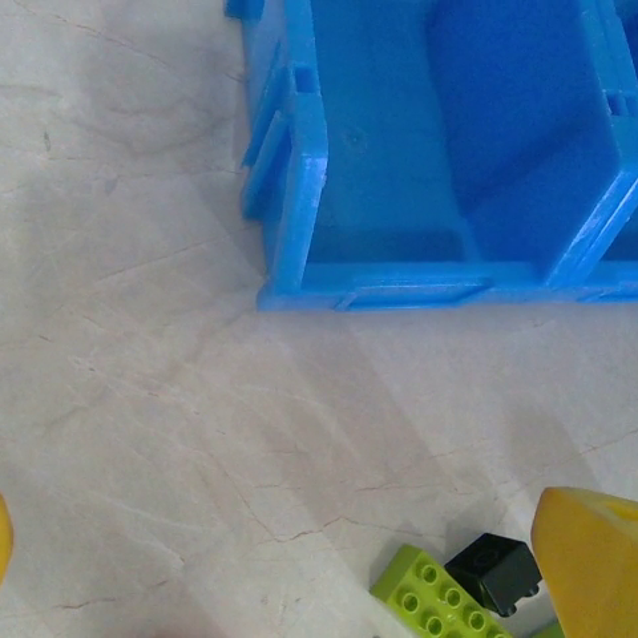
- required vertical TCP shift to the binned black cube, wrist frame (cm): down: 14.3
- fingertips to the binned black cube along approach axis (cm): 10.2
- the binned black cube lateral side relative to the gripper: right
